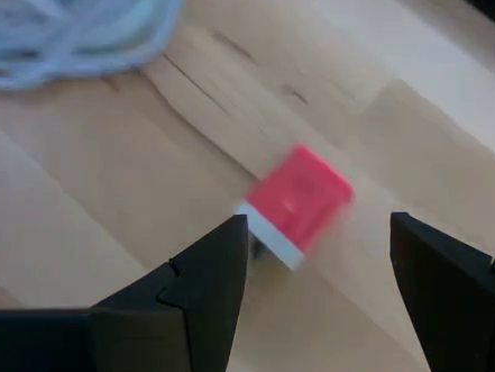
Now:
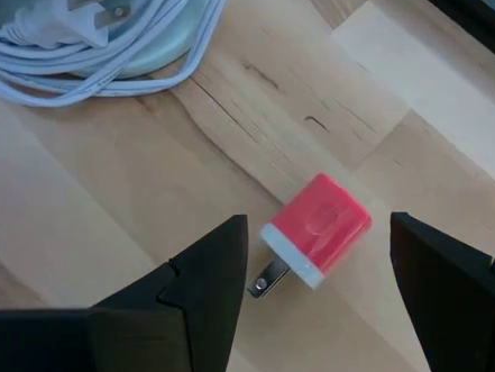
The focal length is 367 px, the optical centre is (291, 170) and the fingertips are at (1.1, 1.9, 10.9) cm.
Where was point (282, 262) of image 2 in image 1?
[259, 243]
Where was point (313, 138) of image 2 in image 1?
[290, 110]
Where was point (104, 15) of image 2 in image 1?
out of view
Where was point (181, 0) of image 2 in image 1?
out of view
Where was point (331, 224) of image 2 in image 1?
[312, 202]
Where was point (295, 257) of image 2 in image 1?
[274, 238]
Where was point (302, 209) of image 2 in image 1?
[280, 186]
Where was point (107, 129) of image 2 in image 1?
[71, 110]
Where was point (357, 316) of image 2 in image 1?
[342, 297]
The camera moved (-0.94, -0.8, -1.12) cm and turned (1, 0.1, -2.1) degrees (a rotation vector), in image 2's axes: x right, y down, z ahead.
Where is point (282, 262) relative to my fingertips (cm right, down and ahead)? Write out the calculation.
In image 1: (259, 243)
Lens distortion: small
Corrected for the turn = (259, 243) rotated by (-1, -0.1, 2.1) degrees = (255, 248)
Parallax in x = 255 - 282 = -27 px
Pixels from centre = 255 - 291 = -36 px
Depth = (focal length * move right - pixels from centre * move ahead) / parallax = (367 * (-0.94) - (-36) * (-1.12)) / (-27) = (-344.98 - 40.32) / (-27) = -385.3 / (-27) = 14.3 cm
Right of the camera = (x - centre x) * depth / focal length = (282 - 291) * 14.3 / 367 = -0.4 cm
Down from the camera = (y - centre y) * depth / focal length = (262 - 170) * 14.3 / 367 = 3.6 cm
From the fingertips = (right, down, depth) - fingertips = (-0.4, 3.6, 14.3) - (1.1, 1.9, 10.9) = (-1.5, 1.7, 3.4) cm
Would closing now pinch that exact spot? no
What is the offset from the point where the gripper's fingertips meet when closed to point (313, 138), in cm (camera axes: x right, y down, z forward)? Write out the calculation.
In image 1: (290, 110)
Lens distortion: small
Corrected for the turn = (290, 110) rotated by (-1, -0.1, 2.1) degrees = (291, 117)
Parallax in x = 291 - 313 = -22 px
Pixels from centre = 291 - 291 = 0 px
Depth = (focal length * move right - pixels from centre * move ahead) / parallax = (367 * (-0.94) - 0 * (-1.12)) / (-22) = (-344.98 - 0) / (-22) = -344.98 / (-22) = 15.7 cm
Right of the camera = (x - centre x) * depth / focal length = (313 - 291) * 15.7 / 367 = 0.9 cm
Down from the camera = (y - centre y) * depth / focal length = (138 - 170) * 15.7 / 367 = -1.4 cm
From the fingertips = (right, down, depth) - fingertips = (0.9, -1.4, 15.7) - (1.1, 1.9, 10.9) = (-0.2, -3.3, 4.8) cm
Would closing now pinch that exact spot? no
